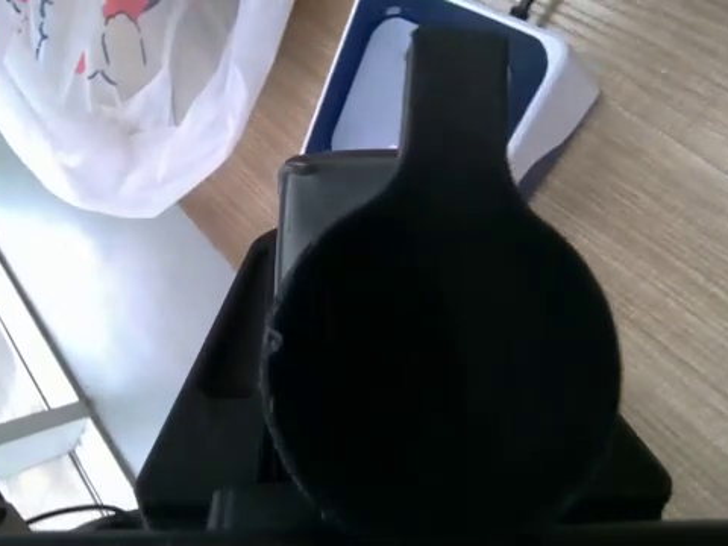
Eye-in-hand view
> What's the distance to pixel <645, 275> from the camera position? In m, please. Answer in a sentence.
Its depth is about 0.194 meters.
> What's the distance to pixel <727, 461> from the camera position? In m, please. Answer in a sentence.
Its depth is about 0.183 meters.
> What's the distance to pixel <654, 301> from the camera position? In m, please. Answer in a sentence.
Its depth is about 0.193 meters.
